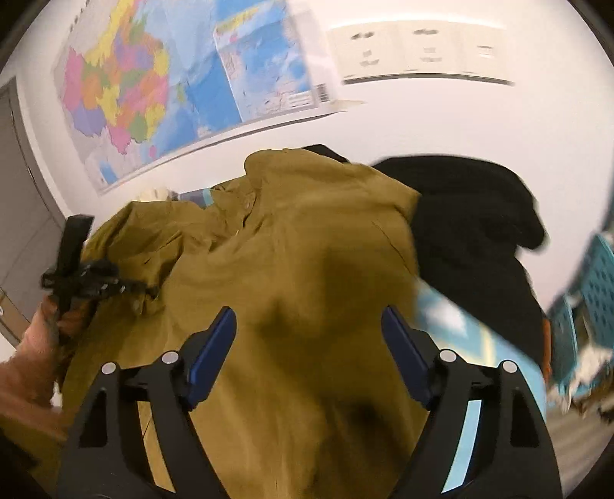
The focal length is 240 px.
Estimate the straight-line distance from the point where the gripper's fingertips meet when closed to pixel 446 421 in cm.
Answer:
9.6

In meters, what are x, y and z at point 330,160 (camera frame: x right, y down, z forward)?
(0.028, -0.106, 0.262)

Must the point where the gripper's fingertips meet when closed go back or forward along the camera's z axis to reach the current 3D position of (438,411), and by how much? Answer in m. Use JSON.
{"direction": "back", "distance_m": 0.085}

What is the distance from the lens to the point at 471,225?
8.14 inches

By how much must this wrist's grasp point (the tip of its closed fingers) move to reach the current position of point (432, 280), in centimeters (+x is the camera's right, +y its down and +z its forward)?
(12.2, -0.9, 7.8)

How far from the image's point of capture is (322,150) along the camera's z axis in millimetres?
313

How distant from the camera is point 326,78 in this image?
266 millimetres

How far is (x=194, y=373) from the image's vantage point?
2.53 inches

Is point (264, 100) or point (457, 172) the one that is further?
point (264, 100)

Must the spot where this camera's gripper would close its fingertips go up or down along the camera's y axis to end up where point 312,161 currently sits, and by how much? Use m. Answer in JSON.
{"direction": "up", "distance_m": 0.144}

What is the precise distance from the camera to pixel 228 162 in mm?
410

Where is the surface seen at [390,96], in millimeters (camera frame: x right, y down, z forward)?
(112, -206, 253)

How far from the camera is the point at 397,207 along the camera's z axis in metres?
0.220

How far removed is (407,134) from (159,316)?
1.382 ft

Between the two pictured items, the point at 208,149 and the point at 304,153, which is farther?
the point at 208,149

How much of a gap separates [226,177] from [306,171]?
0.753 feet

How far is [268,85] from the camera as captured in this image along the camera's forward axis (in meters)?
0.293

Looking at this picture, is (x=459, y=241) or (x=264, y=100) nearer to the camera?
(x=459, y=241)

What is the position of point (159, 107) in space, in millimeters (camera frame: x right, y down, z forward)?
(-304, -297, 352)

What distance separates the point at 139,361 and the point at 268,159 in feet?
0.998

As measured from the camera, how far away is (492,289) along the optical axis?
0.170 metres

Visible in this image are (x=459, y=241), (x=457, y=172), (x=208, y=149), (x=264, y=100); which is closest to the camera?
(x=459, y=241)

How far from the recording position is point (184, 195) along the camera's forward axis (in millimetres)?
488

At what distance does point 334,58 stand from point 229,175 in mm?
285

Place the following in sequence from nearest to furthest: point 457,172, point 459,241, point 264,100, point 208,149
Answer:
point 459,241 < point 457,172 < point 264,100 < point 208,149

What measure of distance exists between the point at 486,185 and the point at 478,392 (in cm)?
28.7

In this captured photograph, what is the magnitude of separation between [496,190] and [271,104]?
348mm
